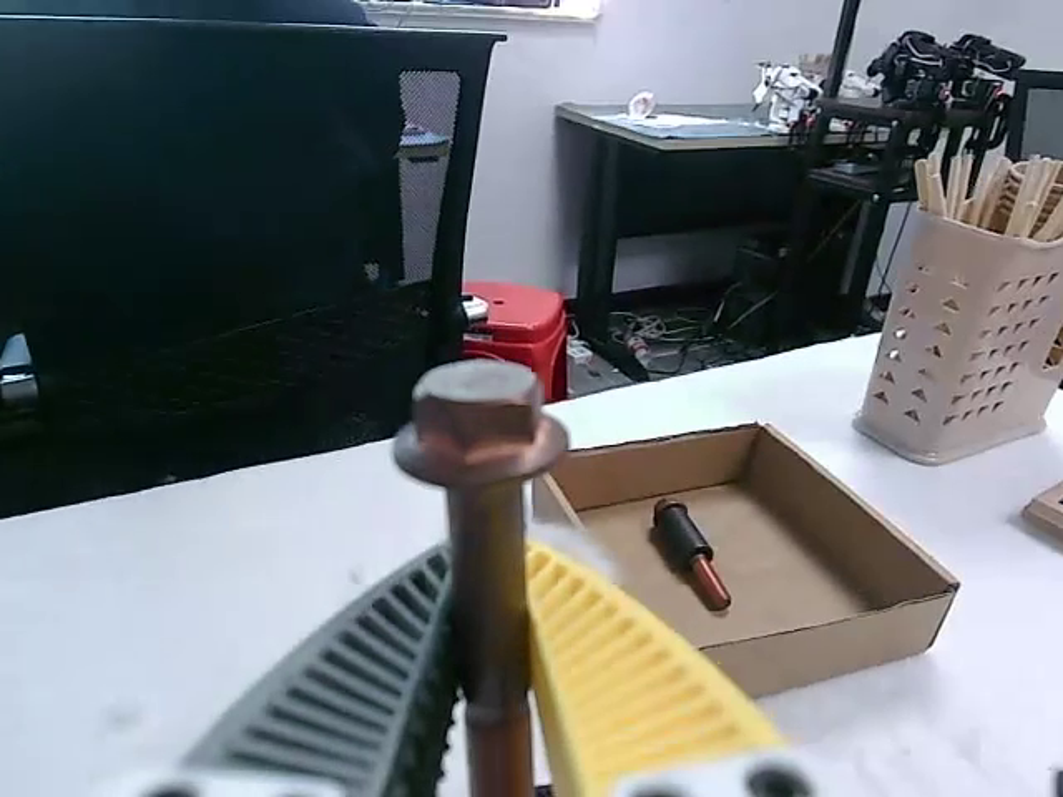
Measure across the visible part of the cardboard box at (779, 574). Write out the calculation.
Real size ≈ 17.2 cm
Edge pixels: (625, 445), (883, 662)
Size in pixels = sqrt((883 - 625)^2 + (662 - 445)^2) = 337 px
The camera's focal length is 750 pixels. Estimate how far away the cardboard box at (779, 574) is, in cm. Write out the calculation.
Distance from the camera = focal length * real size / size in pixels = 750 * 17.2 / 337 = 38.3 cm
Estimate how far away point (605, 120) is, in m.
2.13
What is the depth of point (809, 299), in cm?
231.9
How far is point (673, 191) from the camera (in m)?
2.36
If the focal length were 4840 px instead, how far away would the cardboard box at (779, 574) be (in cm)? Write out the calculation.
Distance from the camera = focal length * real size / size in pixels = 4840 * 17.2 / 337 = 247.0 cm
